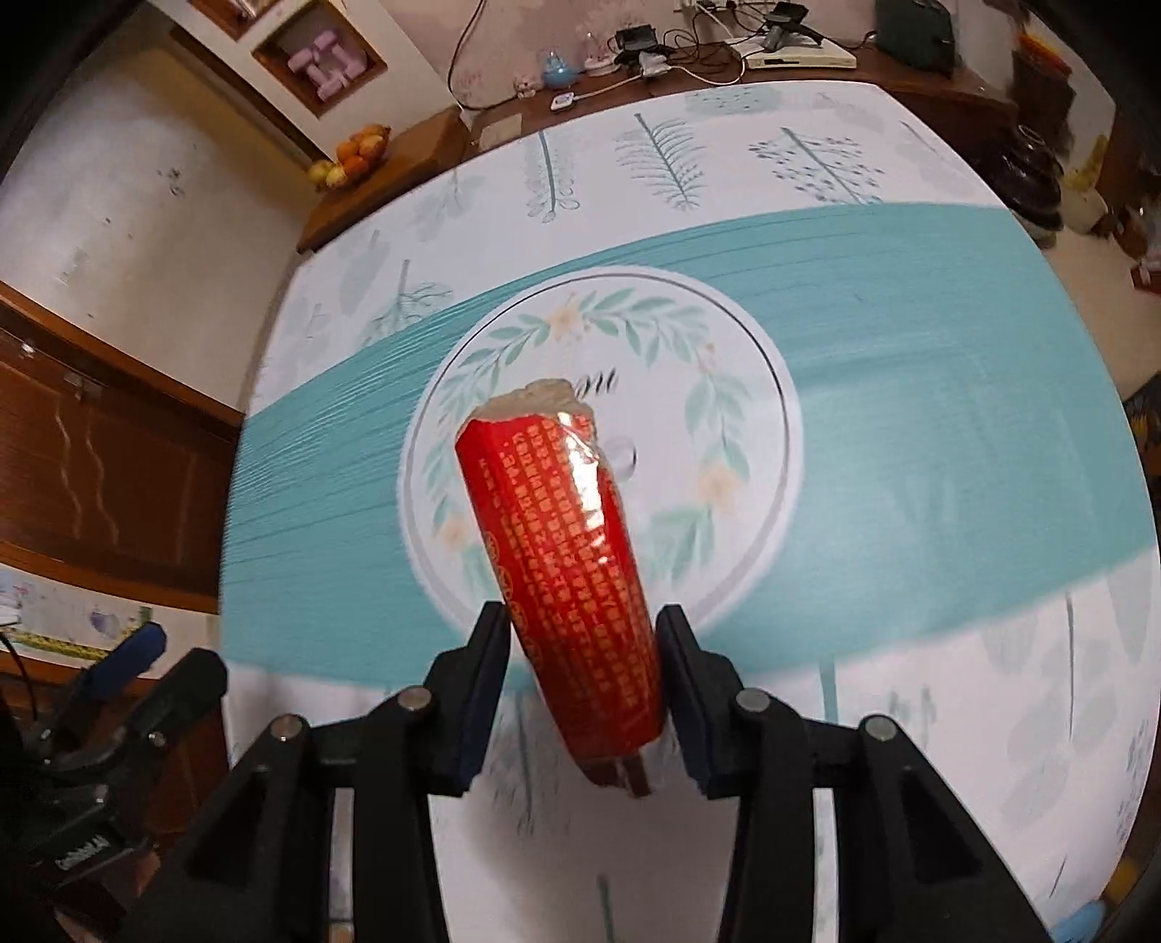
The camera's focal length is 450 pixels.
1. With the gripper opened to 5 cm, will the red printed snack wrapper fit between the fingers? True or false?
True.
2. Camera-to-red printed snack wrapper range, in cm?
9
